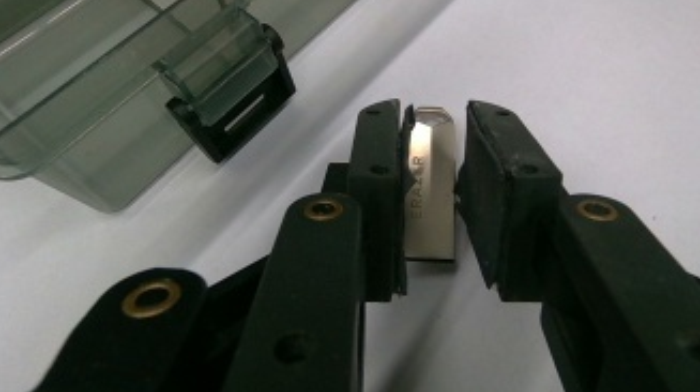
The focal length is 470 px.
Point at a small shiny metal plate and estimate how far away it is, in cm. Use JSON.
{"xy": [431, 142], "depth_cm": 9.9}
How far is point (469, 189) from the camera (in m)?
0.093
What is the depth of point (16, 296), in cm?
9.9
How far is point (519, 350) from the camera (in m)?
0.098
